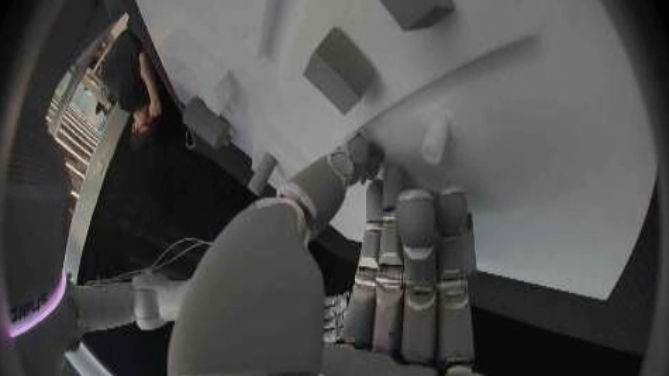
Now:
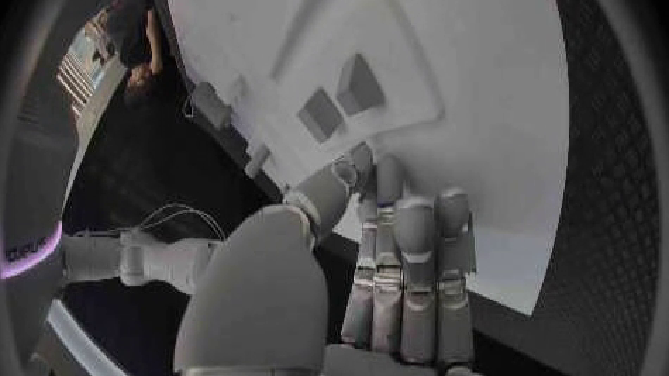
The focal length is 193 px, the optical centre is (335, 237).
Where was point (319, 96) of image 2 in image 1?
[334, 42]
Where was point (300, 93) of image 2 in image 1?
[305, 60]
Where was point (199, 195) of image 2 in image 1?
[212, 226]
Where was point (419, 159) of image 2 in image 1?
[488, 117]
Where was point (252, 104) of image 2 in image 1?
[248, 107]
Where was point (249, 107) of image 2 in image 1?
[246, 112]
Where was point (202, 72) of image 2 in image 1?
[188, 86]
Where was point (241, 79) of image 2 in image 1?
[230, 77]
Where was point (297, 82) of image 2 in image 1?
[299, 43]
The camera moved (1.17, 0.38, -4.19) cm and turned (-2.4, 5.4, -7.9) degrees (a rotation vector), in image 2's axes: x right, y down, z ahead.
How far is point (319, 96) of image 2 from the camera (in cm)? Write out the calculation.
Same point in image 1: (334, 42)
Lens distortion: too large to triangulate
Depth ≈ 9.7 cm
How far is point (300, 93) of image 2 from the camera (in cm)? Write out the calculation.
Same point in image 1: (305, 60)
Lens distortion: too large to triangulate
Depth ≈ 11.8 cm
